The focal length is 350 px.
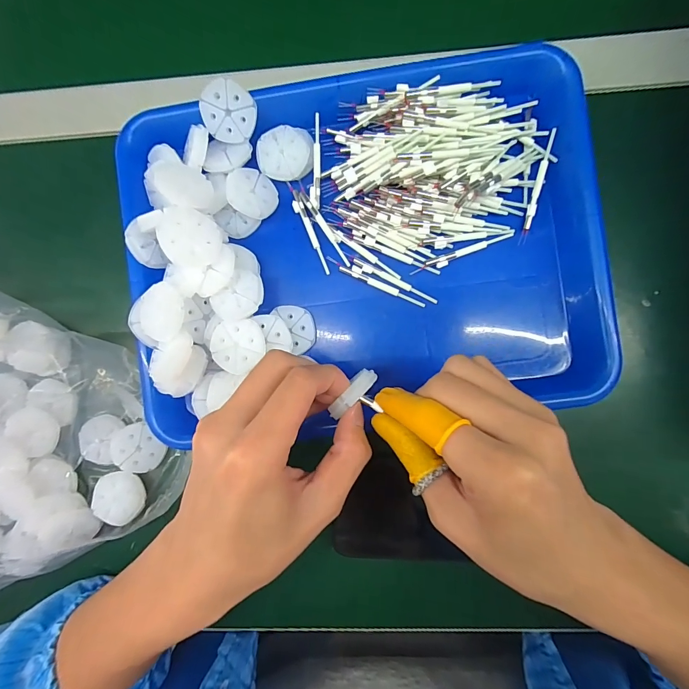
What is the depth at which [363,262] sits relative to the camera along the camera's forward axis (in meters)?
0.265

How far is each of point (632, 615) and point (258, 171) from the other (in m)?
0.346

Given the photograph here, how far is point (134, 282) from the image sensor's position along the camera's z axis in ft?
0.837

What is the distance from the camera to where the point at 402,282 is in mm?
266

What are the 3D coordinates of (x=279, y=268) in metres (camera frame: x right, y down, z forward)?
(-0.051, -0.059, 0.275)

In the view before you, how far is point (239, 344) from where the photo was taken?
24.6 cm

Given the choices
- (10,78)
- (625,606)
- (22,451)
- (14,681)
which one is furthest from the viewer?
(10,78)

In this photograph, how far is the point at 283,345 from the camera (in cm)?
25.9

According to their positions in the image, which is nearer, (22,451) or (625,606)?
(625,606)

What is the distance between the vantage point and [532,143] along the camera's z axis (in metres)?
0.256

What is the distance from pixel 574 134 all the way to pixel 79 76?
406 mm

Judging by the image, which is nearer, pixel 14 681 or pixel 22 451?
pixel 14 681

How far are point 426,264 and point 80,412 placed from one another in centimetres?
29.4

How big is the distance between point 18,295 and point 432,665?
1.453 feet

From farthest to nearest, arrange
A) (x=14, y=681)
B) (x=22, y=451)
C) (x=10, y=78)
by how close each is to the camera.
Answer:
(x=10, y=78) → (x=22, y=451) → (x=14, y=681)

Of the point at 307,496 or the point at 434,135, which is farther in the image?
the point at 434,135

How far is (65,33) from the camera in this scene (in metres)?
0.305

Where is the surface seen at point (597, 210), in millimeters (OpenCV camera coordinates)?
(170, -90, 238)

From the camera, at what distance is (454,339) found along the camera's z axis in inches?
10.53

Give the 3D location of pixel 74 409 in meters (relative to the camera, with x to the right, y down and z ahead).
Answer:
(-0.214, 0.052, 0.282)

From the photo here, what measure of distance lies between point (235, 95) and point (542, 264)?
24.9cm

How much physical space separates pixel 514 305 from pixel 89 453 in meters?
0.347

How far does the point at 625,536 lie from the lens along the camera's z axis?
0.608 feet
